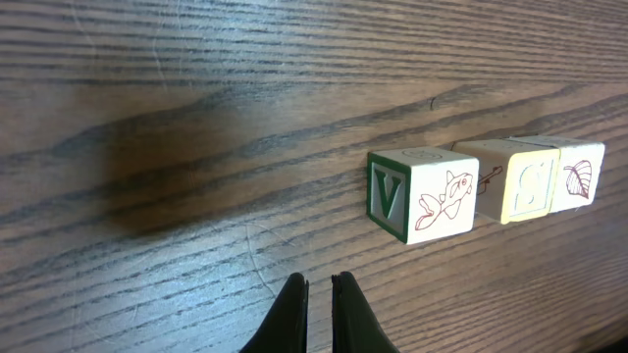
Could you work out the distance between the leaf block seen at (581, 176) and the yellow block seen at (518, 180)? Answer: 1.5 inches
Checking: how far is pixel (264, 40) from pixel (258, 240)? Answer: 2.9 inches
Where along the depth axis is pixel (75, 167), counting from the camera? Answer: 3.9 inches
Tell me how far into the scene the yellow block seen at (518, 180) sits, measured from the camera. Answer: 5.0 inches
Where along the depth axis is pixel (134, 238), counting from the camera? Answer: 4.3 inches
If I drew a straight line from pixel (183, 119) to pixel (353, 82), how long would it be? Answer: 2.5 inches
